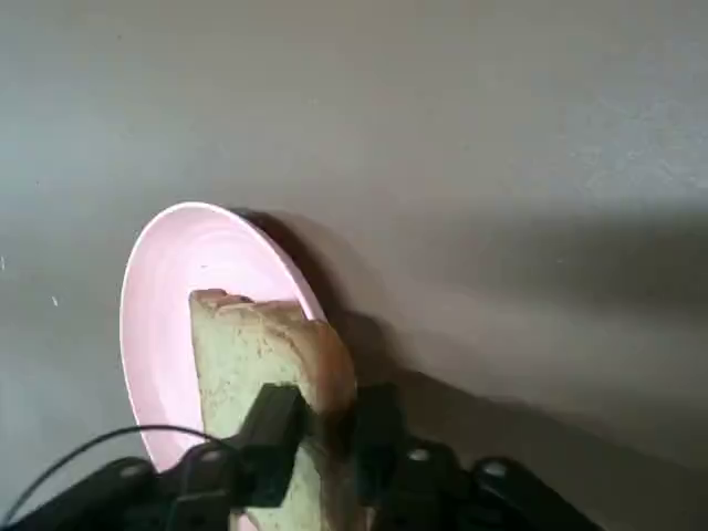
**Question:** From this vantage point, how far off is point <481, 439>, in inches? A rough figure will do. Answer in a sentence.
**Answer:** Point <481, 439> is at a depth of 7 inches.

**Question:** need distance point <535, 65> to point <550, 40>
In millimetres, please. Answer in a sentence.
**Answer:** Going straight from point <535, 65> to point <550, 40> covers 8 millimetres.

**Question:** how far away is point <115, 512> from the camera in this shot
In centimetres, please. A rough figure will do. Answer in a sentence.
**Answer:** From the viewpoint of this photo, point <115, 512> is 9 centimetres away.

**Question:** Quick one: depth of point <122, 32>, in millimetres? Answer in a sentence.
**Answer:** The camera sees point <122, 32> at a depth of 306 millimetres.

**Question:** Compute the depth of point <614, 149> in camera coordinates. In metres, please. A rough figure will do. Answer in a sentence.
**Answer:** Point <614, 149> has a depth from the camera of 0.13 metres.

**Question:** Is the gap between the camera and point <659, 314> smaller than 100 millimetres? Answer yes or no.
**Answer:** no

